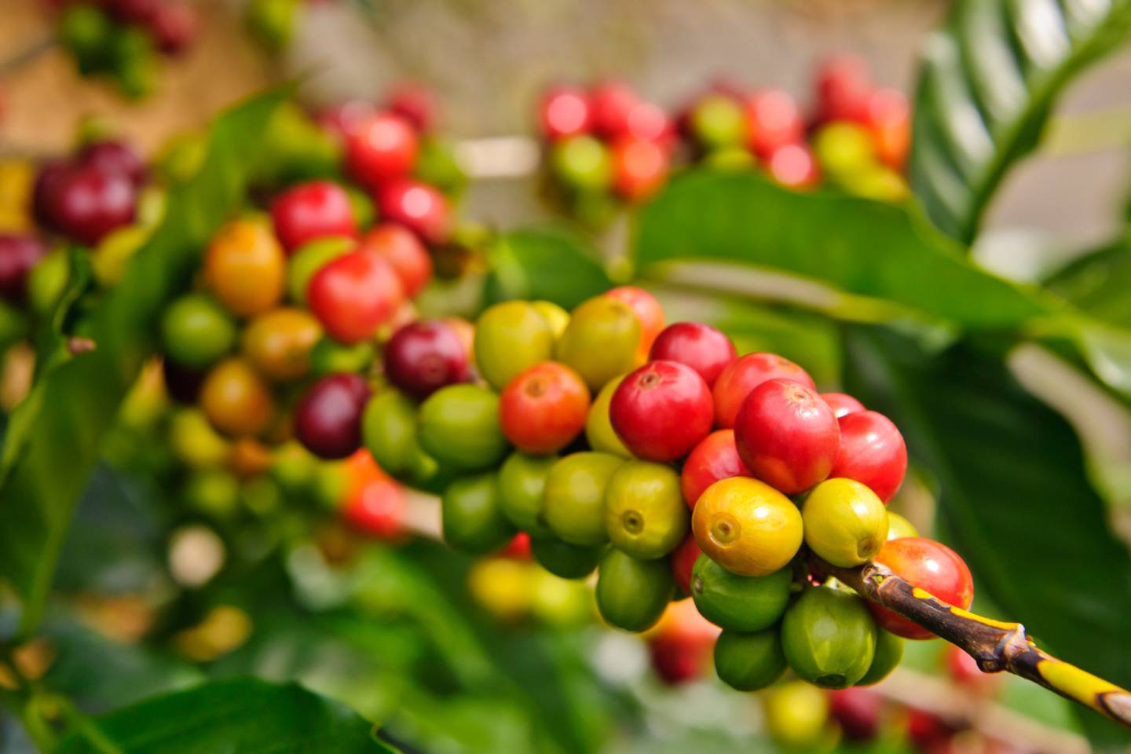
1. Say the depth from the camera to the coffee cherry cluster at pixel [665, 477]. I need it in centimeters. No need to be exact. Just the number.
19
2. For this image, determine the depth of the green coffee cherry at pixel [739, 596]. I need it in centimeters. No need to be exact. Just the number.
18
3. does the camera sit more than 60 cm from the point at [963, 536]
No.
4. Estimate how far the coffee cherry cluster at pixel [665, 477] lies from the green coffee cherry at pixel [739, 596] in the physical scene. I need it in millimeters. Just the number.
20
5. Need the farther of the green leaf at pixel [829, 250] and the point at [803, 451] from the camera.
green leaf at pixel [829, 250]
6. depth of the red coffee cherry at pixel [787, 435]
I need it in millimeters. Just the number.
176
